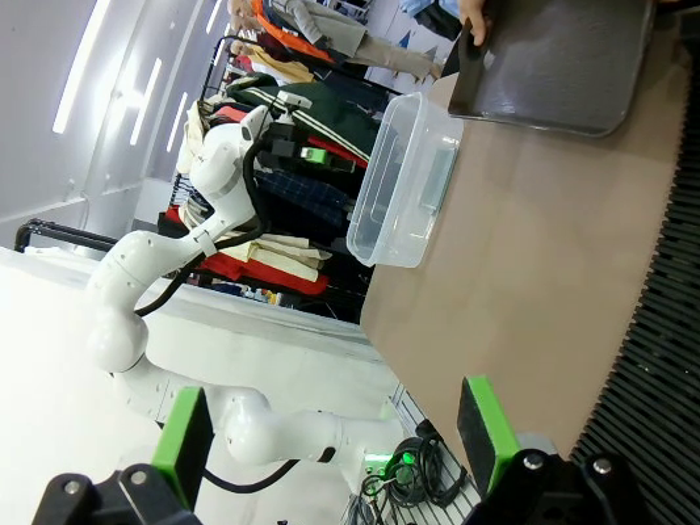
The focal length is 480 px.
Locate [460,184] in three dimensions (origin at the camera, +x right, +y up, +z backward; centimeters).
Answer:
(19.4, 13.6, -81.1)

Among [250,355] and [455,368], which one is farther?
[250,355]

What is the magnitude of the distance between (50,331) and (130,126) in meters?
2.79

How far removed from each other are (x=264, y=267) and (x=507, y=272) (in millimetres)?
1547

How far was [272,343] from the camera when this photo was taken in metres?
1.94

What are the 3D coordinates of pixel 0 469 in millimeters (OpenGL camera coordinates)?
(-1457, -885, -1477)

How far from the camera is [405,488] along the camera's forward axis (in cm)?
88.6

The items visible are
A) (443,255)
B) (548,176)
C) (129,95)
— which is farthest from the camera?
(129,95)

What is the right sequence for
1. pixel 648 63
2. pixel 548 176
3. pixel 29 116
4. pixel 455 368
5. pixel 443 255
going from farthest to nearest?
1. pixel 29 116
2. pixel 443 255
3. pixel 455 368
4. pixel 548 176
5. pixel 648 63

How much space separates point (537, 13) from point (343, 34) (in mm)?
2366

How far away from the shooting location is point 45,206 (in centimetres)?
252.4

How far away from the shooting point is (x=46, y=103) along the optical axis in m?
2.17

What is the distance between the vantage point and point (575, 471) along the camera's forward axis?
0.329 ft

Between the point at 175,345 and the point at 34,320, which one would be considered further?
the point at 175,345

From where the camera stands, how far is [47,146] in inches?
92.54

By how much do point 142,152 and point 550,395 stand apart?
4.64m

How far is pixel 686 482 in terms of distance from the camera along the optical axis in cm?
27.1

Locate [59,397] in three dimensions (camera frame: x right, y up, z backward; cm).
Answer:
(-110.9, -52.5, -154.1)

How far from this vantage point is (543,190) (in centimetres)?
58.0

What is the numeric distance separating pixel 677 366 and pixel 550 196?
29.6cm

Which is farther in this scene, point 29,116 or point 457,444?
point 29,116

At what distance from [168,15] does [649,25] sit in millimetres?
4414

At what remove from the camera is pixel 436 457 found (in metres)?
0.90
